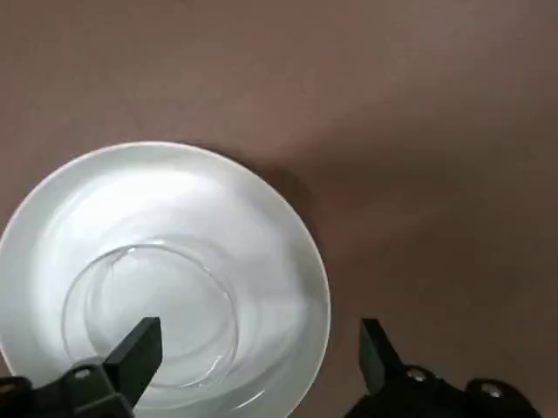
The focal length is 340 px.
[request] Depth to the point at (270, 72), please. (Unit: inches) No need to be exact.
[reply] Roughly 7 inches.
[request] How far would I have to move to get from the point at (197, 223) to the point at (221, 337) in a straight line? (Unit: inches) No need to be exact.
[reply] I'd say 3 inches.
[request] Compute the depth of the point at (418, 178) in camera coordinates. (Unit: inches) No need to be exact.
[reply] Depth: 7 inches.
